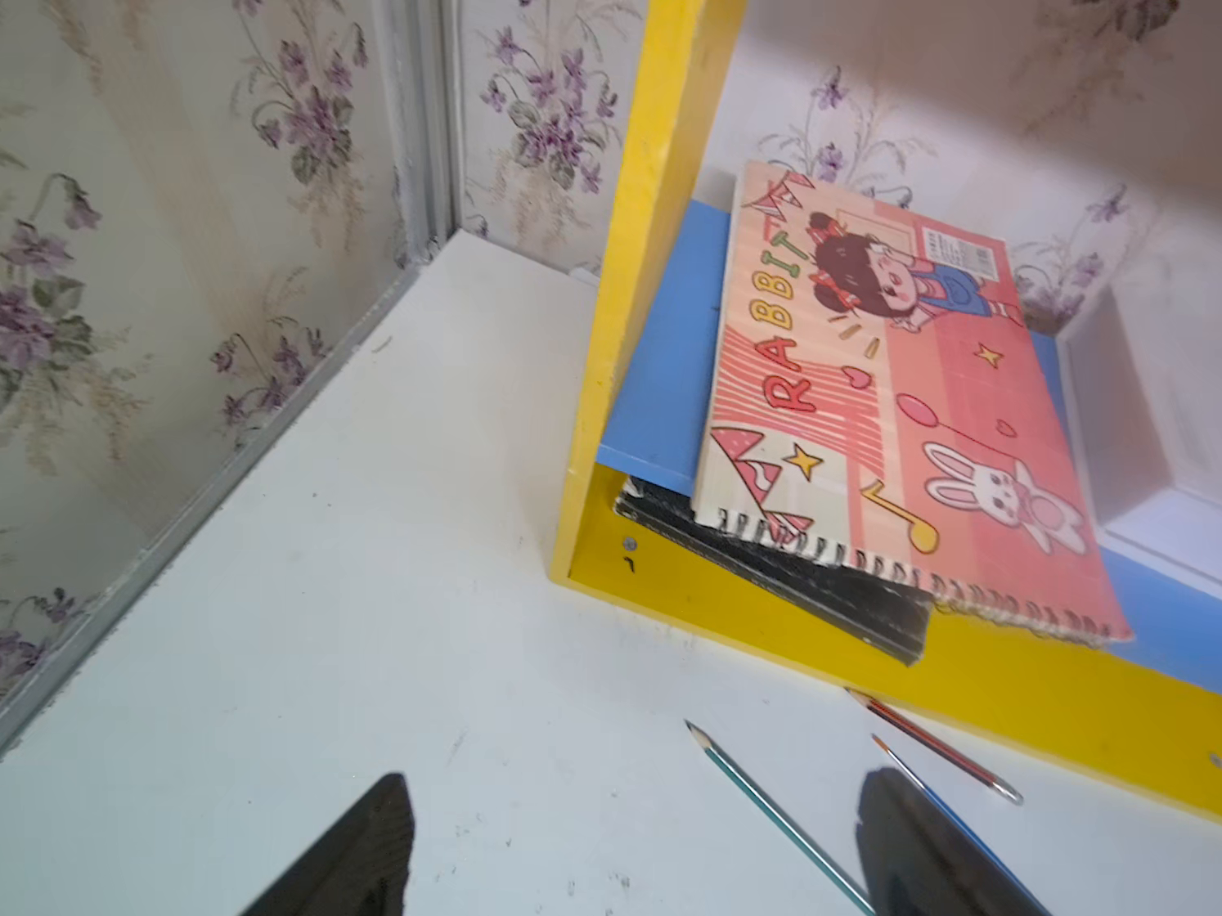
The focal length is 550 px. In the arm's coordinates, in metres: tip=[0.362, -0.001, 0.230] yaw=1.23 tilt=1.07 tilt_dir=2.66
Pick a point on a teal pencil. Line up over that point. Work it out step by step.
Teal pencil: pixel (846, 884)
Where the gripper would land: (535, 847)
Gap right in the image: about 0.166 m
Gap up in the image: about -0.017 m
Image right, in the arm's axes = (cos(yaw), sin(yaw)) = (cos(1.23), sin(1.23)) = (0.334, 0.942)
Image up, in the arm's axes = (-sin(yaw), cos(yaw)) = (-0.942, 0.334)
Move = gap right * image right + gap up * image up = 0.166 * (0.334, 0.942) + (-0.017) * (-0.942, 0.334) = (0.071, 0.151) m
Target = tip + move = (0.362, -0.001) + (0.071, 0.151) = (0.433, 0.150) m
Length of the move = sqrt(0.071^2 + 0.151^2) = 0.167 m
Lined up to begin with (within 0.02 m)? 0.167 >= 0.02, so no
